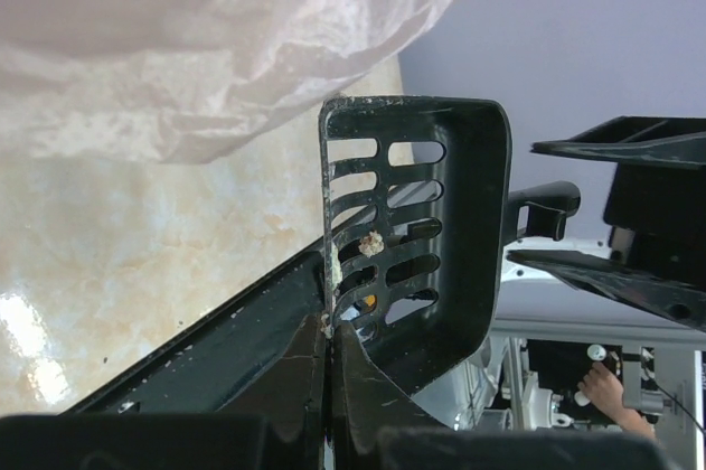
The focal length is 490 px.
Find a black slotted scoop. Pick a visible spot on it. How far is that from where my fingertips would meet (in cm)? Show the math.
Where the fingertips would meet: pixel (326, 331), depth ≈ 14.9 cm
Black slotted scoop: pixel (412, 252), depth ≈ 19.6 cm
Ahead = object depth − fingertip depth = 19.6 − 14.9 = 4.7 cm
Right of the fingertips ≈ 3.5 cm
Down from the fingertips ≈ -2.6 cm
Straight-line distance = √(ahead² + right² + down²) = √(4.7² + 3.5² + (-2.6)²) = 6.4 cm
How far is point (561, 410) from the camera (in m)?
1.41
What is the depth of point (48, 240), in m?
0.29
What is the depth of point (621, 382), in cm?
92.6
